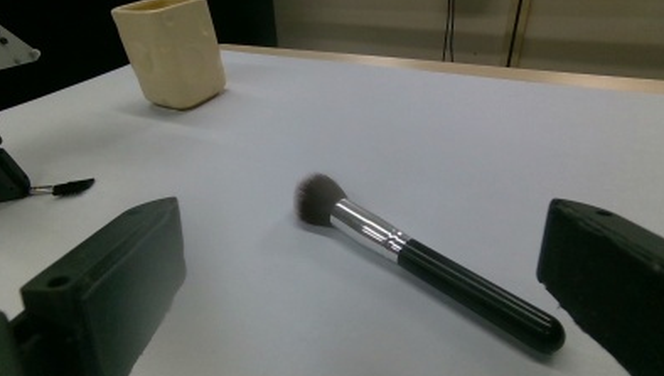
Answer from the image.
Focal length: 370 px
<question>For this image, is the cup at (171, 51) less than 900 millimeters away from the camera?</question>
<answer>yes</answer>
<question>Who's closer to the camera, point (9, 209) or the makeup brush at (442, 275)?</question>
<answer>The makeup brush at (442, 275) is the nearer one.</answer>
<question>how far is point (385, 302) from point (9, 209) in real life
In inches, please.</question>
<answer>approx 12.1 inches</answer>
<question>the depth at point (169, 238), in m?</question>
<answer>The depth is 0.080 meters.</answer>
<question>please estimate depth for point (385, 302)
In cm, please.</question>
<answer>Somewhere near 19.0 centimeters.</answer>
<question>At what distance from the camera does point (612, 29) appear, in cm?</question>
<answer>About 120.5 centimeters from the camera.</answer>
